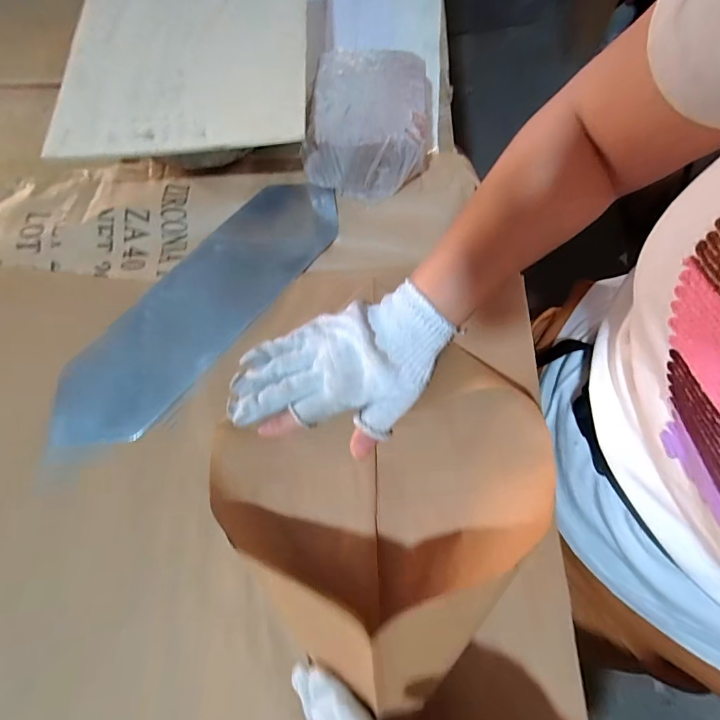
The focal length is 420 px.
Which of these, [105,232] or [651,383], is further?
[105,232]

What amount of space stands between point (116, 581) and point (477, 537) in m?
0.321

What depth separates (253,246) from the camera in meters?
0.416

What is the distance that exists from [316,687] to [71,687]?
8.52 inches

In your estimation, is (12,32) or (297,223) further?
(12,32)

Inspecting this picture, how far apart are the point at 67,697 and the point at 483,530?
33.6 cm

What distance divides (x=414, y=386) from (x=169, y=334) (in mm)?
226

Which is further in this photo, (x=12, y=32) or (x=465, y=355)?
(x=12, y=32)

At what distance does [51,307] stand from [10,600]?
0.840 feet

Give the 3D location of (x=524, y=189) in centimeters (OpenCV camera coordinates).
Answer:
(12.1, -12.6, 30.7)

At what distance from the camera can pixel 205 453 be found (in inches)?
17.05

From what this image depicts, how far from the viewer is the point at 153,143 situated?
379 mm

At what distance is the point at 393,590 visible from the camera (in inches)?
11.66

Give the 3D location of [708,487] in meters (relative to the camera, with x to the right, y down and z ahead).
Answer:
(0.159, 0.058, 0.191)

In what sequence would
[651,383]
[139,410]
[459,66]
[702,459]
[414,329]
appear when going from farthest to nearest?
[459,66] > [139,410] > [414,329] > [651,383] > [702,459]

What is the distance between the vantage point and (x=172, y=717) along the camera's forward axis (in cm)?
30.4

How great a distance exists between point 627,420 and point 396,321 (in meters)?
0.169

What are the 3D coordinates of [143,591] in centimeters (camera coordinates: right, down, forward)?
(-19.4, 20.7, 37.5)

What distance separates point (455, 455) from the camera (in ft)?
1.054

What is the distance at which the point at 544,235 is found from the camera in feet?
1.067

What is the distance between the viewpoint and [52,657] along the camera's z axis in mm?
333

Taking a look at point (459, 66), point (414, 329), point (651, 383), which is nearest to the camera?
point (651, 383)

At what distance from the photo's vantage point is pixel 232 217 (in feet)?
1.406
